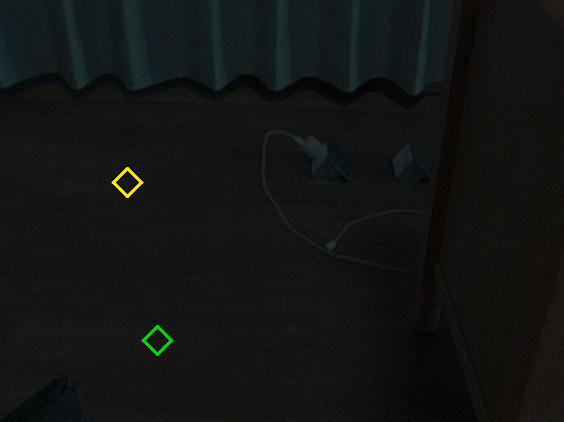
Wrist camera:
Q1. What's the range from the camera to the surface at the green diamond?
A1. 955 mm.

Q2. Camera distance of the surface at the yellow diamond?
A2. 1373 mm.

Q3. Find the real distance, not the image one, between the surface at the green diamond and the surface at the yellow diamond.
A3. 493 mm.

